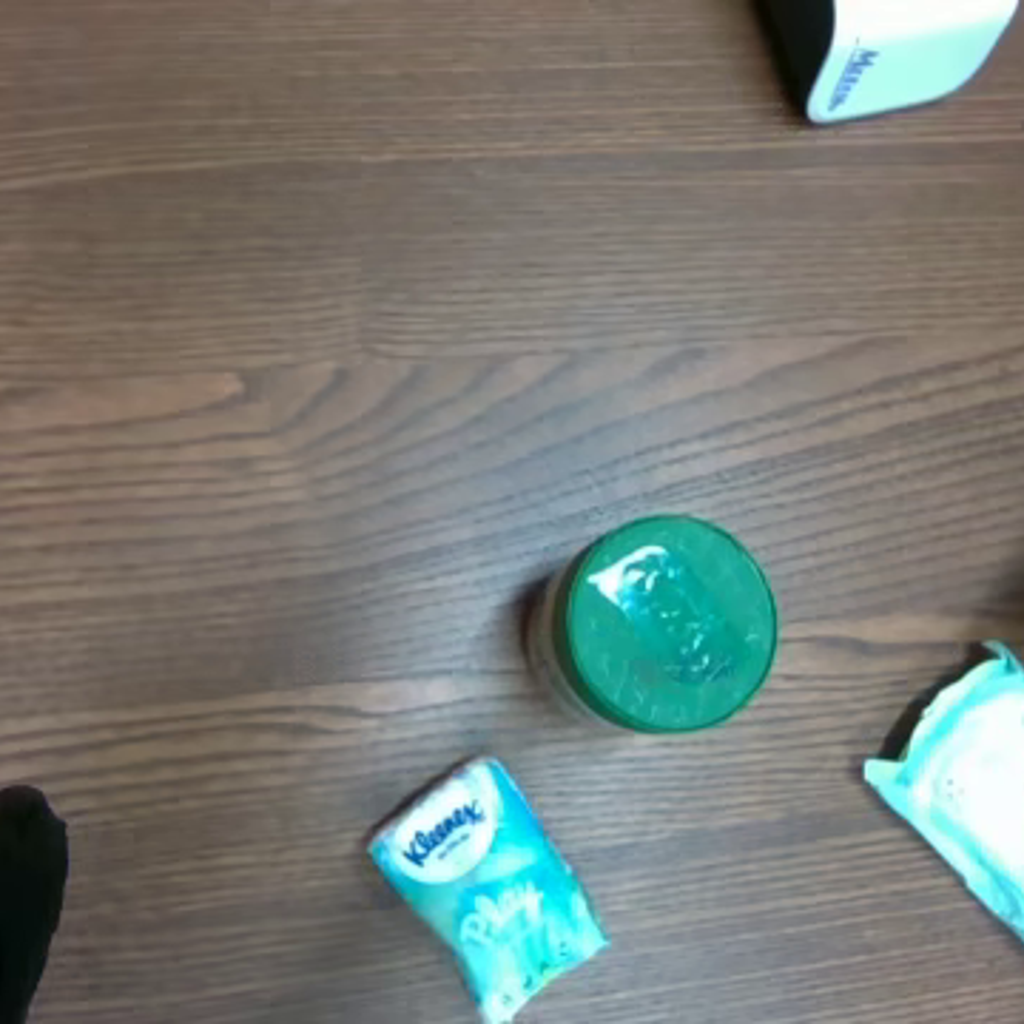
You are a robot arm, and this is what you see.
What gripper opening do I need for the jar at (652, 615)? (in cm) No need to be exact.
My estimate is 7 cm.
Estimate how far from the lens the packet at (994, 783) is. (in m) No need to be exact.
Around 0.34 m.
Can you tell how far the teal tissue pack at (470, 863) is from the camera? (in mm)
Depth: 302 mm.
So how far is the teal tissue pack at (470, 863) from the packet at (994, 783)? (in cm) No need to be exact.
Looks like 19 cm.
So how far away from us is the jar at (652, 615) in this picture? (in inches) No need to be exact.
Around 11 in.
